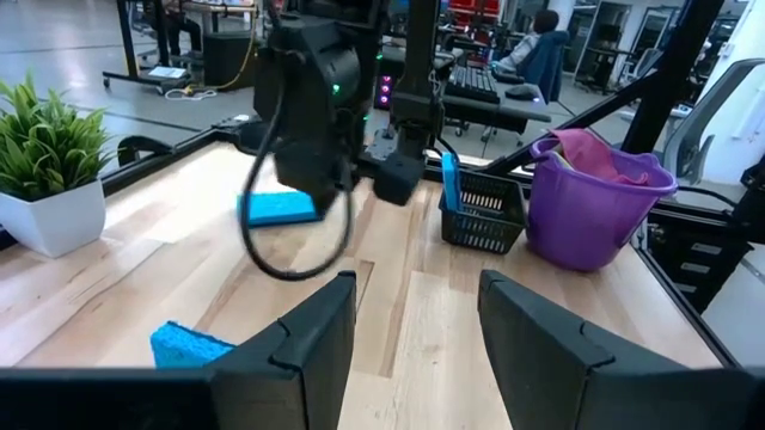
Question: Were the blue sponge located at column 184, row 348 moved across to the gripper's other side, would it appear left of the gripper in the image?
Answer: No

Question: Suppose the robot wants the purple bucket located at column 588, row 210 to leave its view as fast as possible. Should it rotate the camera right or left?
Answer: Left

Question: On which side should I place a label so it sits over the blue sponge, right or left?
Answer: Left

